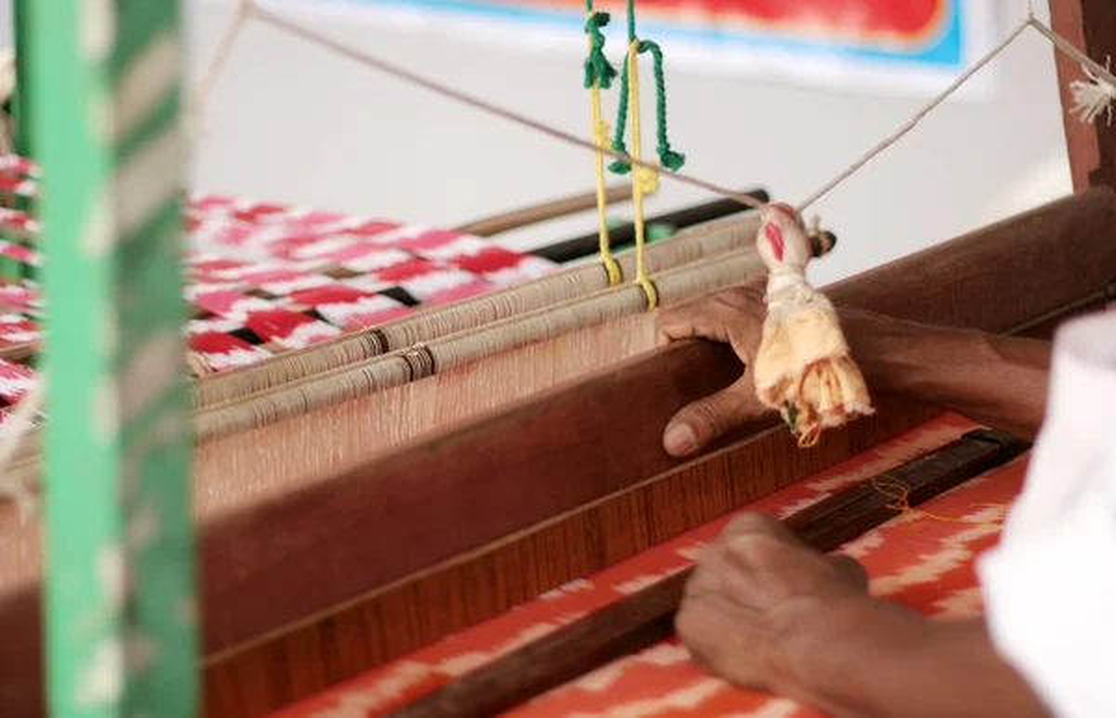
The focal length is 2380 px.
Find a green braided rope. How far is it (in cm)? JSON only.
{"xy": [659, 106], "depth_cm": 184.6}
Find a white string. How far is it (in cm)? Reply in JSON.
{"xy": [916, 118], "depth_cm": 171.3}
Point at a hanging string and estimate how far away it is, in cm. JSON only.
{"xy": [495, 108], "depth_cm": 148.9}
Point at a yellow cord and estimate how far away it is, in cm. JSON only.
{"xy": [640, 175], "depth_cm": 183.8}
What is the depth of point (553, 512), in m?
1.55
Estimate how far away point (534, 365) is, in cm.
181.1
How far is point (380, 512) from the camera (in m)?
1.45
